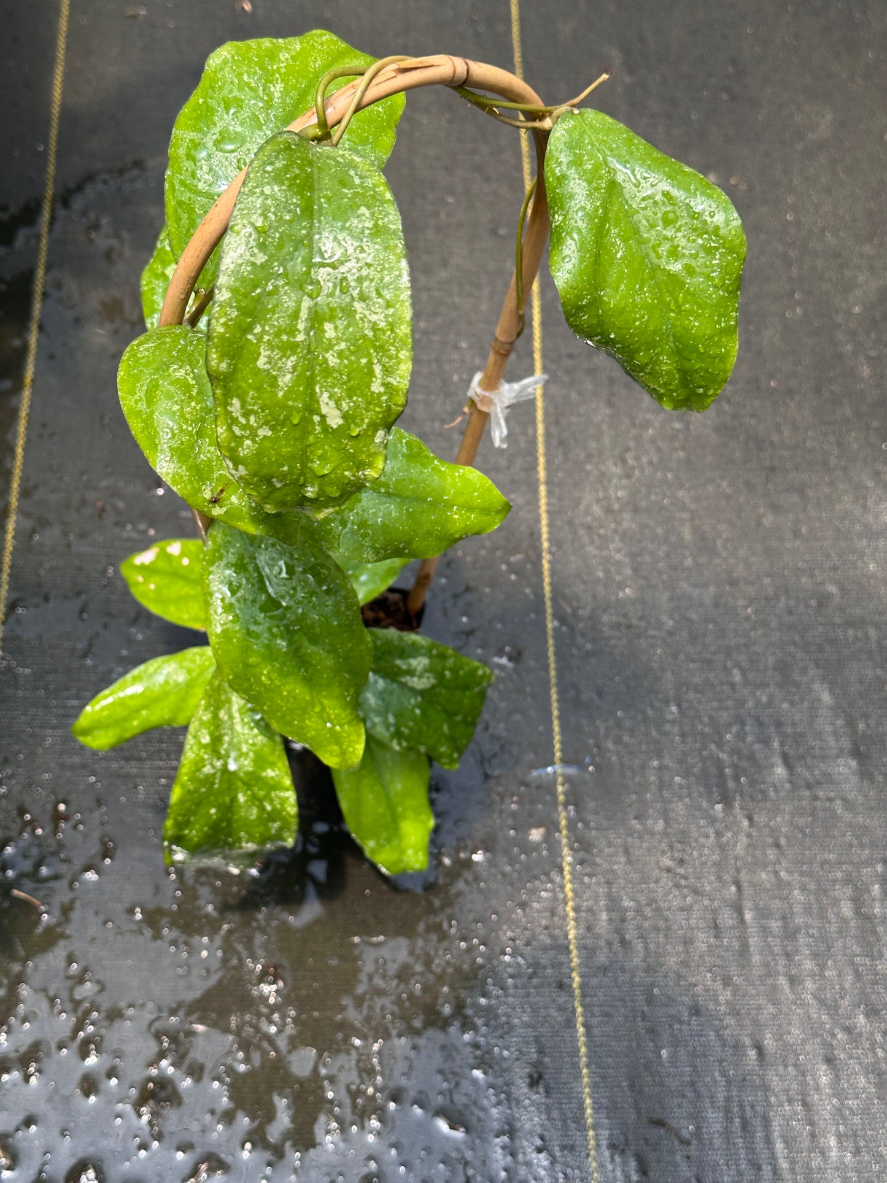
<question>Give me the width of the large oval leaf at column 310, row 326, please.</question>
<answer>About 6.5 cm.</answer>
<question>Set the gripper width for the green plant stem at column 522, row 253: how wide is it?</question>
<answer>Looks like 0.3 cm.</answer>
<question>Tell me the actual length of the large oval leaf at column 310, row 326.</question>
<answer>My estimate is 11.8 cm.</answer>
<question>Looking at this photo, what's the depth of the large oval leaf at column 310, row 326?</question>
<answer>The camera is 47.3 cm from the large oval leaf at column 310, row 326.</answer>
